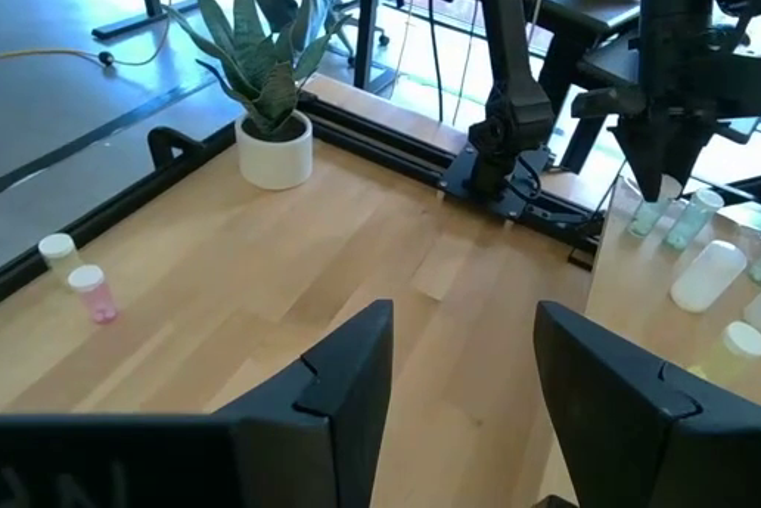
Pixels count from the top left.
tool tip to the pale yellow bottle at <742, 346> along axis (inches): 7.1
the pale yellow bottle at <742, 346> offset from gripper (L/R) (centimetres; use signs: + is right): 20.6
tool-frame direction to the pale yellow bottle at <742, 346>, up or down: down
